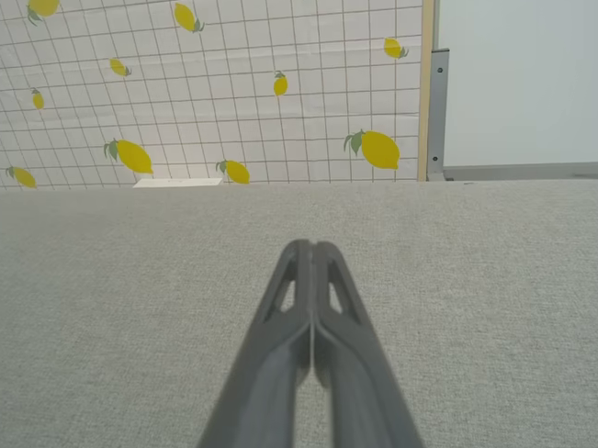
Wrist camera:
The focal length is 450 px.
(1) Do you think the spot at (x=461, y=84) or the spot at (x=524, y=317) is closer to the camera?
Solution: the spot at (x=524, y=317)
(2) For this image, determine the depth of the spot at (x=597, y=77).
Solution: 100.6cm
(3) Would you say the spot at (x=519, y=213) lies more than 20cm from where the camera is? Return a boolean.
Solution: true
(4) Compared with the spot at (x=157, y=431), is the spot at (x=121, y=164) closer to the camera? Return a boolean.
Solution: false
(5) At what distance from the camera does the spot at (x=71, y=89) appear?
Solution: 104.3cm
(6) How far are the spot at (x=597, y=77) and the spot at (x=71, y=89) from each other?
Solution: 120.5cm
